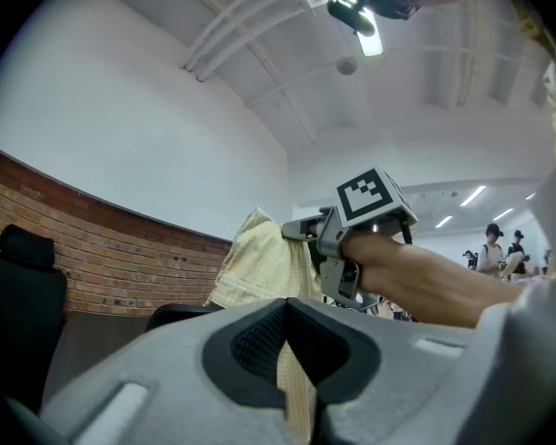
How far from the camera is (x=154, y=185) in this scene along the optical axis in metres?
0.82

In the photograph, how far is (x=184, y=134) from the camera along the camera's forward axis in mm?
991

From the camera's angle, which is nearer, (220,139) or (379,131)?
(220,139)

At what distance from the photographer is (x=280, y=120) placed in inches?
72.10

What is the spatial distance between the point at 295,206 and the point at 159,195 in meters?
1.59

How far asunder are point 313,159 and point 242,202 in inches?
52.19

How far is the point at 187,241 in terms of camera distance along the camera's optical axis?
1.10m

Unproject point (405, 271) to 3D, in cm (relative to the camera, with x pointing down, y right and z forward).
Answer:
(4.7, 12.4, 10.8)

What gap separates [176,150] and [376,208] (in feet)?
4.31

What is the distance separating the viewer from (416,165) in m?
1.28

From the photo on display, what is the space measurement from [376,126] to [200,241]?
8.701 ft

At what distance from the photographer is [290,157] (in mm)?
2367

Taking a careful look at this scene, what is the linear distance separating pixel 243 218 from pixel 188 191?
23.72 inches

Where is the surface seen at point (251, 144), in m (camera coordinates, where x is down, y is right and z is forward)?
(-0.955, -0.329, 1.663)

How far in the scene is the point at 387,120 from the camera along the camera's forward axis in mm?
1567

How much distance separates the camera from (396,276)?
4.50 inches

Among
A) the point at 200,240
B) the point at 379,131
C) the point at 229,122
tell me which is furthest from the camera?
the point at 379,131

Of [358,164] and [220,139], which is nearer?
[220,139]

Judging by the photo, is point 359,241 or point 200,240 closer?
point 359,241

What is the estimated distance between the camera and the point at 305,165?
216.8cm

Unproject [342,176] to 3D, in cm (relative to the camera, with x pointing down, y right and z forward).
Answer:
(-63.0, 85.1, 180.4)

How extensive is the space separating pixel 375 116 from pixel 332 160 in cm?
96.3

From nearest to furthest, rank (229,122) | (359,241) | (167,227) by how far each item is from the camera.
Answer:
(359,241), (167,227), (229,122)
